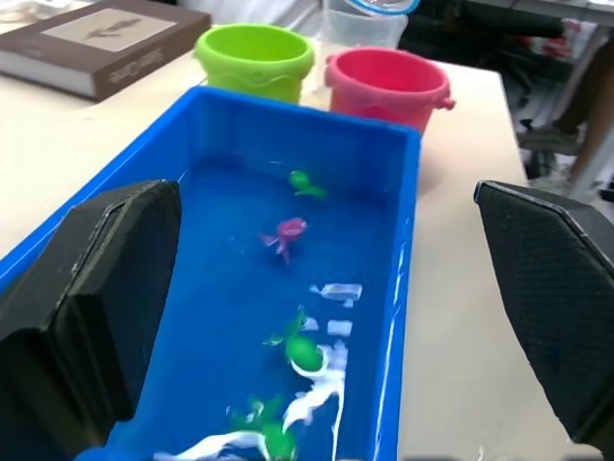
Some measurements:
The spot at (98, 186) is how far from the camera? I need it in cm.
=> 24.5 cm
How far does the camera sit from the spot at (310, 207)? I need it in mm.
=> 352 mm
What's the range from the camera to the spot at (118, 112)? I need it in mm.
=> 474 mm
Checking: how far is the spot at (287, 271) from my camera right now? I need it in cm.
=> 29.7 cm
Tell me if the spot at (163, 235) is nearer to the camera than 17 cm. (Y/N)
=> Y
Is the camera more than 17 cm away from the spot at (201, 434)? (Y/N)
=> Y
